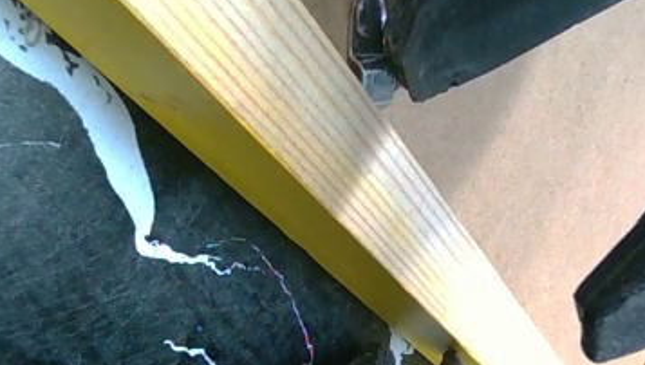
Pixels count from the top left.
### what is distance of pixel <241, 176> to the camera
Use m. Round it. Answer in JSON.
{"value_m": 0.10}

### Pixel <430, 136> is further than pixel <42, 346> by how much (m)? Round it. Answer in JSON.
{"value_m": 0.04}

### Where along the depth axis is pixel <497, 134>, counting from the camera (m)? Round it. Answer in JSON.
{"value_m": 0.15}

